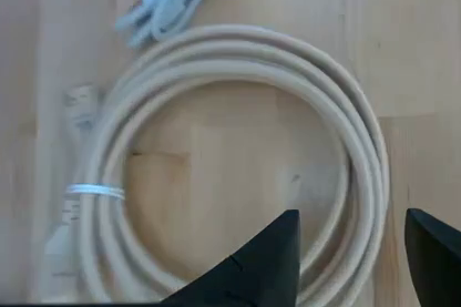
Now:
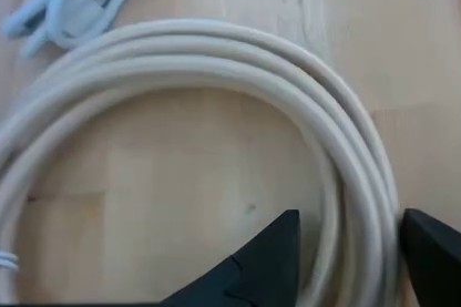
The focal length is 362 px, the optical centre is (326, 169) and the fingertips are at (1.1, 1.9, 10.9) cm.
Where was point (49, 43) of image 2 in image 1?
[149, 39]
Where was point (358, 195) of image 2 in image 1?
[361, 178]
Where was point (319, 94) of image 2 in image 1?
[340, 99]
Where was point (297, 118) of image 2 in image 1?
[322, 114]
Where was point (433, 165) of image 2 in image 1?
[427, 162]
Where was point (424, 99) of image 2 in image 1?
[429, 111]
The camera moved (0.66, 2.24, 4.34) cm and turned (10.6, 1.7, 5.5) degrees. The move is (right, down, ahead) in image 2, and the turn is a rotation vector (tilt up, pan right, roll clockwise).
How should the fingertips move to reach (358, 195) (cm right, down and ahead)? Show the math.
Same point in image 1: (361, 178)
Lens distortion: small
Corrected for the turn = (361, 178) rotated by (-10.6, -1.7, -5.5) degrees = (355, 243)
Disparity in y = 243 - 195 = 48 px
Pixels from centre = 243 - 169 = 74 px
Depth = (focal length * move down - pixels from centre * move ahead) / disparity = (362 * 2.24 - 74 * 4.34) / 48 = (810.88 - 321.16) / 48 = 489.72 / 48 = 10.2 cm
Right of the camera = (x - centre x) * depth / focal length = (358 - 326) * 10.2 / 362 = 0.9 cm
Down from the camera = (y - centre y) * depth / focal length = (195 - 169) * 10.2 / 362 = 0.7 cm
From the fingertips = (right, down, depth) - fingertips = (0.9, 0.7, 10.2) - (1.1, 1.9, 10.9) = (-0.2, -1.2, -0.7) cm
Between the fingers? maybe
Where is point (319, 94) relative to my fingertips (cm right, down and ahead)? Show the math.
Same point in image 1: (340, 99)
Lens distortion: small
Corrected for the turn = (340, 99) rotated by (-10.6, -1.7, -5.5) degrees = (326, 166)
Disparity in y = 166 - 94 = 72 px
Pixels from centre = 166 - 169 = -3 px
Depth = (focal length * move down - pixels from centre * move ahead) / disparity = (362 * 2.24 - (-3) * 4.34) / 72 = (810.88 - (-13.02)) / 72 = 823.9 / 72 = 11.4 cm
Right of the camera = (x - centre x) * depth / focal length = (319 - 326) * 11.4 / 362 = -0.2 cm
Down from the camera = (y - centre y) * depth / focal length = (94 - 169) * 11.4 / 362 = -2.4 cm
From the fingertips = (right, down, depth) - fingertips = (-0.2, -2.4, 11.4) - (1.1, 1.9, 10.9) = (-1.3, -4.3, 0.5) cm
Between the fingers? no
